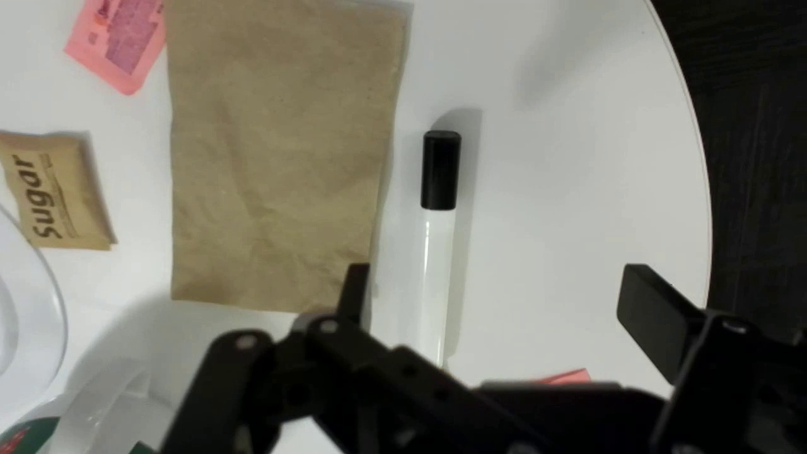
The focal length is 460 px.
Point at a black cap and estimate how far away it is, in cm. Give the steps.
Location: (440, 169)
Opposite edges: (438, 210), (442, 130)
Apparent size = √((442 − 438)² + (210 − 130)²) = 80 px
Actual size ≈ 3.7 cm
Distance from the camera = focal length × actual size ÷ apparent size = 460 × 3.7 ÷ 80 = 21.3 cm
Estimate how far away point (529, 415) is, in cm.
8.4
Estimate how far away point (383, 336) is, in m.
0.269
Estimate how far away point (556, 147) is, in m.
0.226
